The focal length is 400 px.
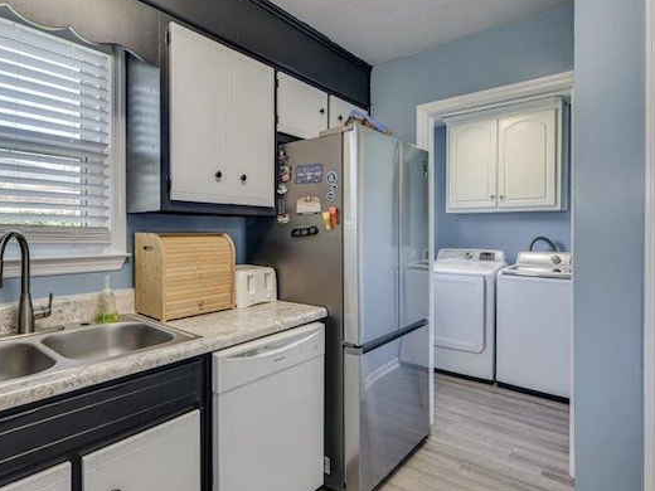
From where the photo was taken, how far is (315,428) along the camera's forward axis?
1899mm

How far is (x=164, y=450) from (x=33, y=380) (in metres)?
0.48

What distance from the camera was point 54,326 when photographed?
1.54m

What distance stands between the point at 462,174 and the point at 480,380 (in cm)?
189

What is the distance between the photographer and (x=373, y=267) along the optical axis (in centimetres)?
200

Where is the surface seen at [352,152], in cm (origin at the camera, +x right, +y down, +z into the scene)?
(11, -44, 191)

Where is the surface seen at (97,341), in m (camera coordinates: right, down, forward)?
(-0.95, 0.40, 1.60)

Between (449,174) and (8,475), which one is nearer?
(8,475)

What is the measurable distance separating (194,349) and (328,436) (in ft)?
3.26

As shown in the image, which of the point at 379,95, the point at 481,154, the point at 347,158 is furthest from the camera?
the point at 481,154

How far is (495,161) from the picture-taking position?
379cm

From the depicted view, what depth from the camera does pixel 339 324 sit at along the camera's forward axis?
6.47ft

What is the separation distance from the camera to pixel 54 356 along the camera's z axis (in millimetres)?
1223

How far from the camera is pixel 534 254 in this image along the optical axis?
362cm

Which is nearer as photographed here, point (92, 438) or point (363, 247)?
point (92, 438)

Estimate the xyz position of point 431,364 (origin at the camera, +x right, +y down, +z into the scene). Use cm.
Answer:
(67, 78, 271)

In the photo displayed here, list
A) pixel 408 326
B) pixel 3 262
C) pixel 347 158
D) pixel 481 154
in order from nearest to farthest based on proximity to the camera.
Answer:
1. pixel 3 262
2. pixel 347 158
3. pixel 408 326
4. pixel 481 154

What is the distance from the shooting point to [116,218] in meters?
1.80

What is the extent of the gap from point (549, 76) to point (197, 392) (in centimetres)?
249

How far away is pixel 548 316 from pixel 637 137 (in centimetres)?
211

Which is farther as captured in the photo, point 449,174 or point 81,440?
point 449,174

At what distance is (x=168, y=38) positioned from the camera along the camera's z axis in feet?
5.47

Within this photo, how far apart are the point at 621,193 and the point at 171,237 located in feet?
5.67
